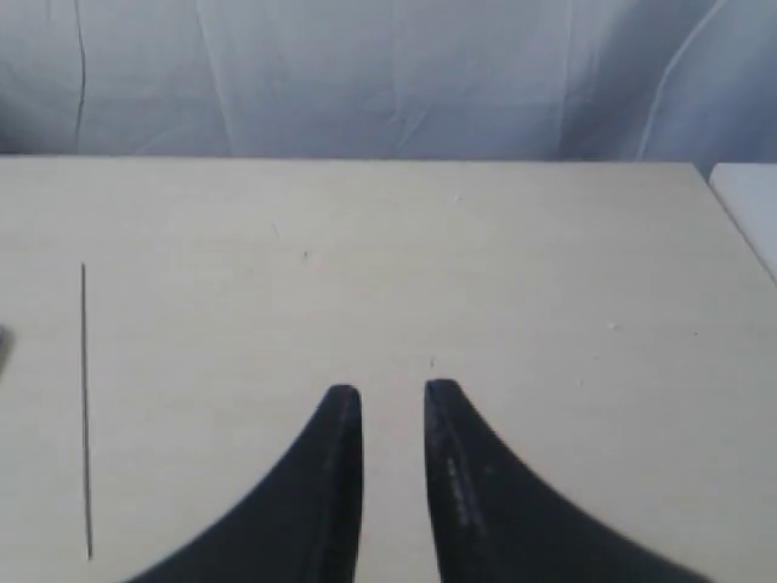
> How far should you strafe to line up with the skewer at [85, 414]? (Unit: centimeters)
It's 23.6 centimeters to the left.
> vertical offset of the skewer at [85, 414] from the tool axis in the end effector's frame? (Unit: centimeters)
Go 20.3 centimeters down.
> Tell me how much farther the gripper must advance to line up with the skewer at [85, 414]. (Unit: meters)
Looks like 0.309 meters.
